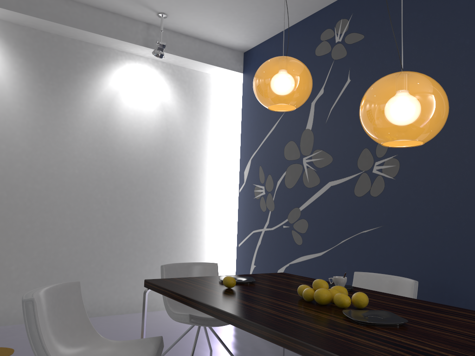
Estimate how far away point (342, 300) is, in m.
1.898
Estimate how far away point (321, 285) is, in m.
2.021
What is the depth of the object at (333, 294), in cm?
203.9
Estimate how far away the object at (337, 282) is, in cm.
248.4
